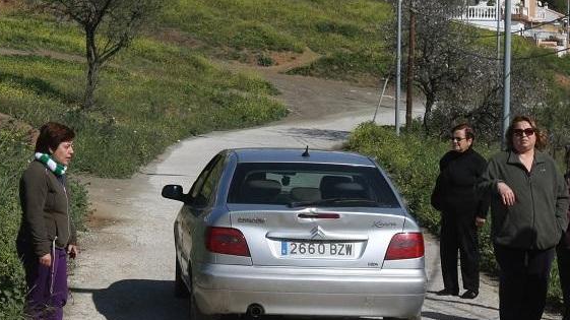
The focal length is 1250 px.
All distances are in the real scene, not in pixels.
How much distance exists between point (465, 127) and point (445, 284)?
1611mm

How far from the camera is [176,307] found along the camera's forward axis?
11.1m

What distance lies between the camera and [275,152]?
34.8 ft

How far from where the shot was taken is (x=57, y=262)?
843 cm

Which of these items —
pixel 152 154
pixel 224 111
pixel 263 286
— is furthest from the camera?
pixel 224 111

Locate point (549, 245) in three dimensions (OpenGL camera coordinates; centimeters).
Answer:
(200, -65, -955)

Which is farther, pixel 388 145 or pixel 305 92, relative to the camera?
pixel 305 92

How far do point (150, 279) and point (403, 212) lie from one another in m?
3.69

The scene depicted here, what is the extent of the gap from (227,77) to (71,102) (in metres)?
15.7

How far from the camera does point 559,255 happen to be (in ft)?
34.5

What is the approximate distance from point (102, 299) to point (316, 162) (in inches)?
99.9

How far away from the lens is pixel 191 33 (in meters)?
58.2

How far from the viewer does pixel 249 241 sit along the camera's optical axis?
928 cm

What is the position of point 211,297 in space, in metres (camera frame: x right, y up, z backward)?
(-0.54, -1.02, -9.28)

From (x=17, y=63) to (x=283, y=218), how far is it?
29.7 metres

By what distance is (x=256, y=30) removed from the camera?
60479 mm

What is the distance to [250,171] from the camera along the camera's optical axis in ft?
33.1

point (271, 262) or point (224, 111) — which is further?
point (224, 111)

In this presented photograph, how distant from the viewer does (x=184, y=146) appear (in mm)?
29637

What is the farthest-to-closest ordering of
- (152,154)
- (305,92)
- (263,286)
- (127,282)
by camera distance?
1. (305,92)
2. (152,154)
3. (127,282)
4. (263,286)

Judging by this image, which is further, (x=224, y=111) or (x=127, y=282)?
(x=224, y=111)

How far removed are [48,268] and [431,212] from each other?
1017cm

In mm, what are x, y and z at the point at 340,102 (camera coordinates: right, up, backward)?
(2156, 2240, -48344)
